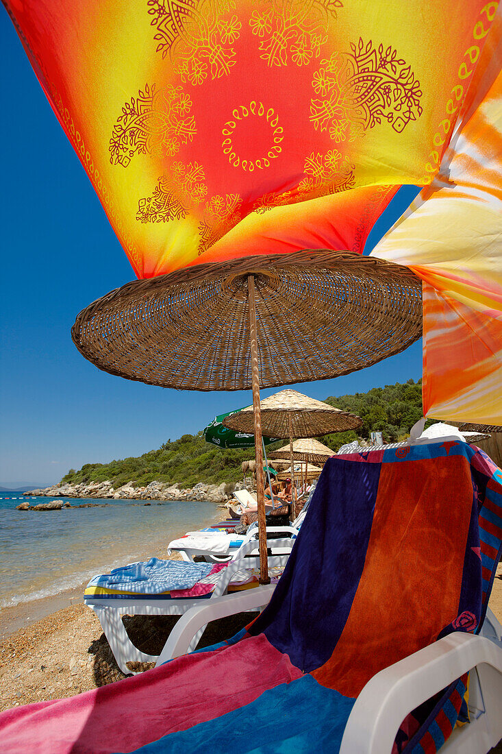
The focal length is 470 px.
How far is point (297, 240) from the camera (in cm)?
238.0
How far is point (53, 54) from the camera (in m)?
1.66
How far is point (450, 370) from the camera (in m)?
2.74
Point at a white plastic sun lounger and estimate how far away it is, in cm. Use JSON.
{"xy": [181, 605], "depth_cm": 273.8}
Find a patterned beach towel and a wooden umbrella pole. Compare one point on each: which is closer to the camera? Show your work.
Patterned beach towel: pixel (152, 576), depth ≈ 303.4 cm
Wooden umbrella pole: pixel (259, 431), depth ≈ 265.2 cm
Comparison: 265.2 < 303.4
Closer: wooden umbrella pole
